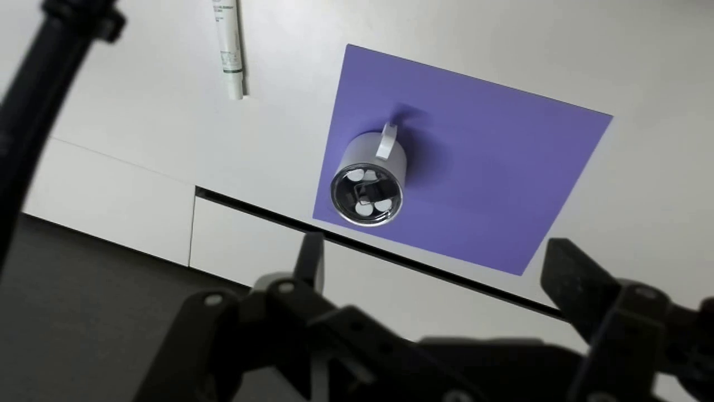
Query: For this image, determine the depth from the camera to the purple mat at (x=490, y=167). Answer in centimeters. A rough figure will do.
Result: 54 cm.
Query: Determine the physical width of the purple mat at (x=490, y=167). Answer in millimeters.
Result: 326 mm.
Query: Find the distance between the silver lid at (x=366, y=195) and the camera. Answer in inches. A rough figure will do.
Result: 19 in.
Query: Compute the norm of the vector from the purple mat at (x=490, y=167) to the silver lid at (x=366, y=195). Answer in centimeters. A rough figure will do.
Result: 18 cm.
